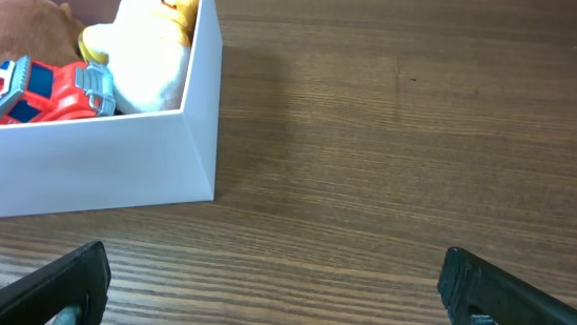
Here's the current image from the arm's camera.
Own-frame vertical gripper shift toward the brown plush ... Up.
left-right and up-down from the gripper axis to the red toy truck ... Left 15.5 cm, up 0.7 cm.
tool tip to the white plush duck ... 20.8 cm.
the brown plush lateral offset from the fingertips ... Left 19.2 cm.
